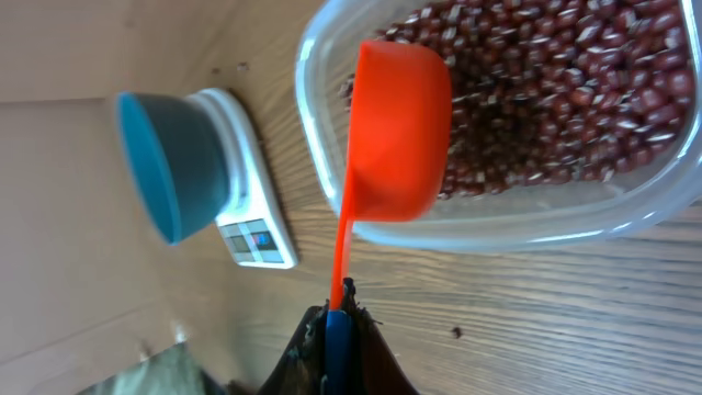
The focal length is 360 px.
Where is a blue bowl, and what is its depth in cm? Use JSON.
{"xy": [169, 133], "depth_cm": 32.1}
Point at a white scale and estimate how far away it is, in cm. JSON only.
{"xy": [249, 219], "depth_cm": 41.2}
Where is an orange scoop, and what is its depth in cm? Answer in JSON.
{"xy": [400, 103], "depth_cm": 10.1}
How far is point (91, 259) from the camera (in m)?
0.95
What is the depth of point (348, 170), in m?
0.10
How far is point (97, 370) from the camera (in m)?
0.94
